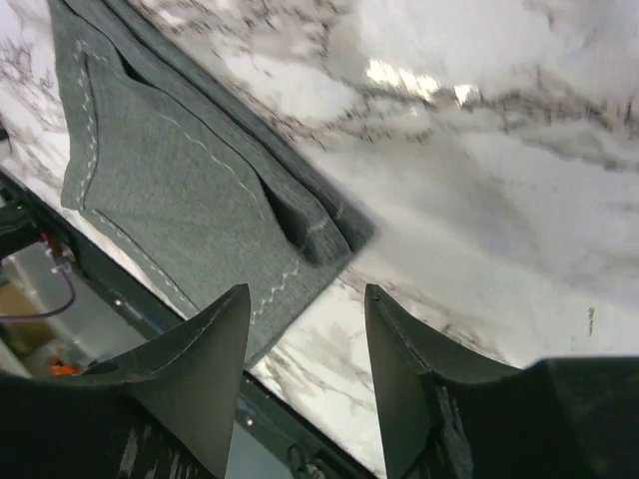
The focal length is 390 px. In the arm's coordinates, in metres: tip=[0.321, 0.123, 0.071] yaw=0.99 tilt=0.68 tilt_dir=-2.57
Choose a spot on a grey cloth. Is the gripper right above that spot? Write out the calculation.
Grey cloth: at (178, 174)
Spot straight below the gripper: (380, 226)
Offset right in the image ≈ -0.152 m
Offset up in the image ≈ -0.012 m, ignoring height (the point only appears above the landing spot because of the viewpoint)
Image right, in the arm's axes = (cos(yaw), sin(yaw)) = (cos(0.99), sin(0.99)) = (0.549, 0.836)
Image up, in the arm's axes = (-sin(yaw), cos(yaw)) = (-0.836, 0.549)
Move = offset right × image right + offset up × image up = -0.152 × (0.549, 0.836) + (-0.012) × (-0.836, 0.549) = (-0.073, -0.134) m
Goal = tip + move = (0.321, 0.123) + (-0.073, -0.134) = (0.248, -0.011) m
Length of the move = √((-0.073)² + (-0.134)²) = 0.153 m
Lined up (within 0.02 m)? 0.153 ≥ 0.02, so no
